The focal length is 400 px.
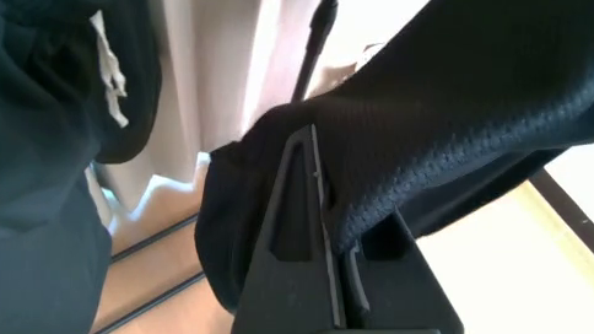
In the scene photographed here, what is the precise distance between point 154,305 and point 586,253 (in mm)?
1488

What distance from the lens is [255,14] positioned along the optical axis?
78.4cm

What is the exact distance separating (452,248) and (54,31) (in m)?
1.35

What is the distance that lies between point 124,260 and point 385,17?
97.3cm

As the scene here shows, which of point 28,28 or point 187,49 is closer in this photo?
point 28,28

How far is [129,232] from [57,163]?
995mm

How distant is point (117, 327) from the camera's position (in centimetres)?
105.5

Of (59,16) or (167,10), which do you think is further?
(167,10)

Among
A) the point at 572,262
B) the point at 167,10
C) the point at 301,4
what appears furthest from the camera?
the point at 572,262

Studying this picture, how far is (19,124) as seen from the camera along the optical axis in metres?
0.24

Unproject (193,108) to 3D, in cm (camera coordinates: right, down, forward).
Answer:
(-25.6, -14.4, 97.6)

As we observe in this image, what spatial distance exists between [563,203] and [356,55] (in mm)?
1028

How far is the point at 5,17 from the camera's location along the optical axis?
8.89 inches

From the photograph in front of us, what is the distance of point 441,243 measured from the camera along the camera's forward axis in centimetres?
137.2

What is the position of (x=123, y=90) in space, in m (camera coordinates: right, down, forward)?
(-0.184, -0.082, 0.418)

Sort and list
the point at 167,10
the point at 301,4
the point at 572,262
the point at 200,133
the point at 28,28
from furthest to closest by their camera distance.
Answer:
the point at 572,262, the point at 200,133, the point at 301,4, the point at 167,10, the point at 28,28

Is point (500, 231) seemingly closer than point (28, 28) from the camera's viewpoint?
No

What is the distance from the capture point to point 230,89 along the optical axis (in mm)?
984

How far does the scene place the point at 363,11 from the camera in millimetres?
923

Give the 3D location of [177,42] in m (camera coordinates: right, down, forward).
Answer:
(-0.216, -0.225, 0.709)

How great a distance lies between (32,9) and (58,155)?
96 mm

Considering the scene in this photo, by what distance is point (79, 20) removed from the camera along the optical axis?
0.943 feet

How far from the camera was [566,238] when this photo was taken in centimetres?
147.2
